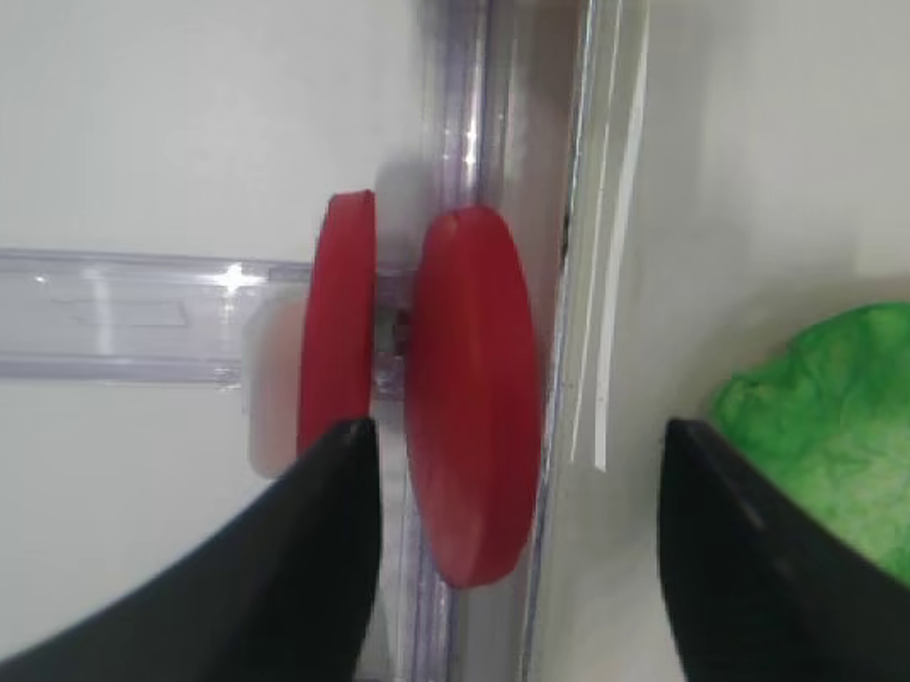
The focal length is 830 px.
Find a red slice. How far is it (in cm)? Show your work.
Pixel: (473, 409)
Edge pixels: (473, 208), (473, 585)
Size in the image = 585 - 208 = 377 px
Actual size ≈ 7.5 cm
Depth = focal length * actual size / size in the image = 830 * 7.5 / 377 = 16.5 cm
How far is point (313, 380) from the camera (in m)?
0.140
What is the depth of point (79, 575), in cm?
23.0
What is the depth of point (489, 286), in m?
0.157
